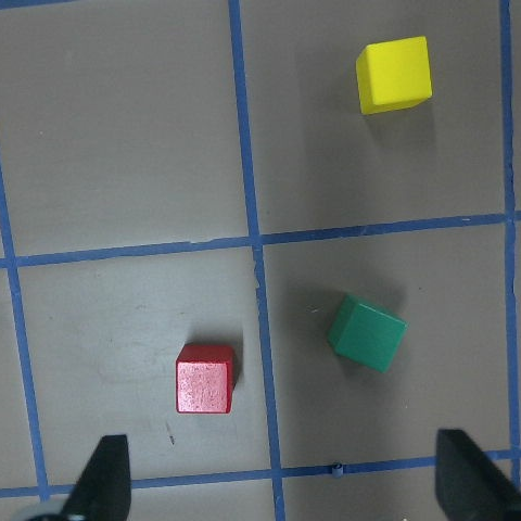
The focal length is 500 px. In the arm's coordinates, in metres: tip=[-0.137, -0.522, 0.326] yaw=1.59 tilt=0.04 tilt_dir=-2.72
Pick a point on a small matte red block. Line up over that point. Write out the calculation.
Small matte red block: pixel (204, 366)
Spot straight below the gripper: (260, 296)
Gap right in the image: about -0.052 m
Gap up in the image: about -0.054 m
Image right, in the arm's axes = (cos(yaw), sin(yaw)) = (cos(1.59), sin(1.59)) = (-0.019, 1.000)
Image up, in the arm's axes = (-sin(yaw), cos(yaw)) = (-1.000, -0.019)
Move = gap right * image right + gap up * image up = -0.052 * (-0.019, 1.000) + (-0.054) * (-1.000, -0.019) = (0.055, -0.051) m
Goal = tip + move = (-0.137, -0.522) + (0.055, -0.051) = (-0.082, -0.573) m
Length of the move = sqrt(0.055^2 + (-0.051)^2) = 0.075 m
Lined up before moving (within 0.02 m)? 0.075 >= 0.02, so no
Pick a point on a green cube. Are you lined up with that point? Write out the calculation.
Green cube: pixel (365, 335)
Spot straight below the gripper: (260, 296)
Gap right in the image: about 0.089 m
Gap up in the image: about -0.030 m
Image right, in the arm's axes = (cos(yaw), sin(yaw)) = (cos(1.59), sin(1.59)) = (-0.019, 1.000)
Image up, in the arm's axes = (-sin(yaw), cos(yaw)) = (-1.000, -0.019)
Move = gap right * image right + gap up * image up = 0.089 * (-0.019, 1.000) + (-0.030) * (-1.000, -0.019) = (0.028, 0.090) m
Goal = tip + move = (-0.137, -0.522) + (0.028, 0.090) = (-0.109, -0.432) m
Length of the move = sqrt(0.028^2 + 0.090^2) = 0.094 m
Lined up (within 0.02 m)? 0.094 >= 0.02, so no
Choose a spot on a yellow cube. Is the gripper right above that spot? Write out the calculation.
Yellow cube: pixel (394, 80)
Spot straight below the gripper: (260, 296)
Gap right in the image: about 0.114 m
Gap up in the image: about 0.185 m
Image right, in the arm's axes = (cos(yaw), sin(yaw)) = (cos(1.59), sin(1.59)) = (-0.019, 1.000)
Image up, in the arm's axes = (-sin(yaw), cos(yaw)) = (-1.000, -0.019)
Move = gap right * image right + gap up * image up = 0.114 * (-0.019, 1.000) + 0.185 * (-1.000, -0.019) = (-0.187, 0.110) m
Goal = tip + move = (-0.137, -0.522) + (-0.187, 0.110) = (-0.324, -0.412) m
Length of the move = sqrt((-0.187)^2 + 0.110^2) = 0.217 m
Lined up (within 0.02 m)? 0.217 >= 0.02, so no
